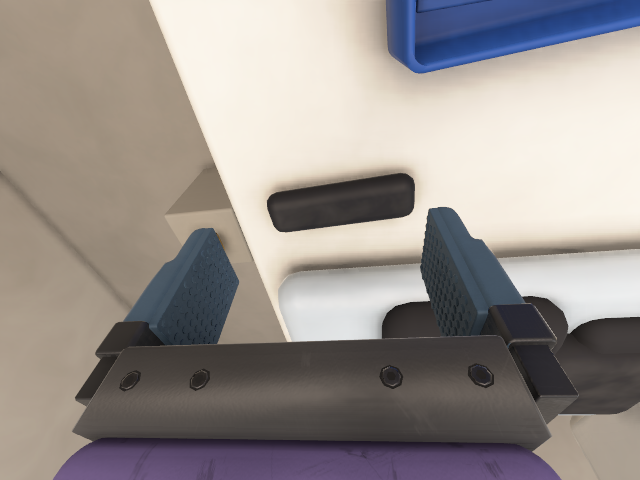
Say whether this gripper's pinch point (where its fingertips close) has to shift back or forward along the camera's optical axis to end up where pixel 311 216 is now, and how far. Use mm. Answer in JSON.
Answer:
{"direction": "forward", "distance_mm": 162}

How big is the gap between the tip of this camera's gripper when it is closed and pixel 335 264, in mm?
249

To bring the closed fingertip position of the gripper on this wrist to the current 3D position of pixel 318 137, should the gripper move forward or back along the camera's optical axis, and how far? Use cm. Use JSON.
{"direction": "forward", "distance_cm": 13.6}

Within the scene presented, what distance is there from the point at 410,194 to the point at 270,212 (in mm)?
148

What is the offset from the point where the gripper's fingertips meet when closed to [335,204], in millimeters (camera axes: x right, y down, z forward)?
(15, -41, 151)

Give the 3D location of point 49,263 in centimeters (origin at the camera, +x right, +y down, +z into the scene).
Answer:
(-137.8, 12.0, 138.5)

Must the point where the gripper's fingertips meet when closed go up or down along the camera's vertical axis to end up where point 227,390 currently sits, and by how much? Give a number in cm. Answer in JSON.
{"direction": "down", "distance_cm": 2.9}

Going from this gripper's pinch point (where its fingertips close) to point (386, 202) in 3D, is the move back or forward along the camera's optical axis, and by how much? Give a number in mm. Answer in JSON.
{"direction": "forward", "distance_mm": 147}

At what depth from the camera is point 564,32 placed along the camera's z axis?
148 millimetres

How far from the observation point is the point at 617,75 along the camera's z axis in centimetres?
22.4

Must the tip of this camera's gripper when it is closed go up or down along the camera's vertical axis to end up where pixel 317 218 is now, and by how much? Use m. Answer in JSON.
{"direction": "up", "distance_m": 0.028}

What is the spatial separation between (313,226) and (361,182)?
0.071 meters

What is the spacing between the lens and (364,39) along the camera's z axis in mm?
217

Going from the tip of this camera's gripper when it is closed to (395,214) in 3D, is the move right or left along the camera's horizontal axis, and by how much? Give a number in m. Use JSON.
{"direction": "right", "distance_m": 0.079}

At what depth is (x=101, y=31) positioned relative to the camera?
0.876 m

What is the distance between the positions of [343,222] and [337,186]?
0.041 metres

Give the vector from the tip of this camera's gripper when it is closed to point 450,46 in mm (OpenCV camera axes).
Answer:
(88, -137, 54)

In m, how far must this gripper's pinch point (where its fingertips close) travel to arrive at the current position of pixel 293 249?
0.235

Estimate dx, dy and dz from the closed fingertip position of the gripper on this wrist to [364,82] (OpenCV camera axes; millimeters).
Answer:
(38, -141, 104)

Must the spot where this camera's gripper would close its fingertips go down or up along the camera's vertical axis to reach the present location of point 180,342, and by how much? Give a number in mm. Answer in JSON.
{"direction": "down", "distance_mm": 32}
